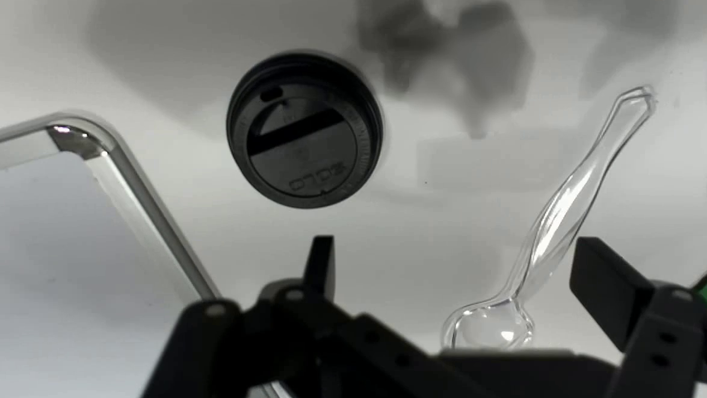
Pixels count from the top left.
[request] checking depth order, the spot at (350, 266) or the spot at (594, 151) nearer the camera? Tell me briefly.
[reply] The spot at (594, 151) is closer to the camera.
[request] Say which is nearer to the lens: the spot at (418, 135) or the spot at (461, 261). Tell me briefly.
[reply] The closer one is the spot at (418, 135).
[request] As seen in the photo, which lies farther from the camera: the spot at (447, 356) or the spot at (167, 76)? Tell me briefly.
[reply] The spot at (167, 76) is farther.
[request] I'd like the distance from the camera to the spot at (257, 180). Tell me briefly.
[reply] About 0.226 m from the camera.
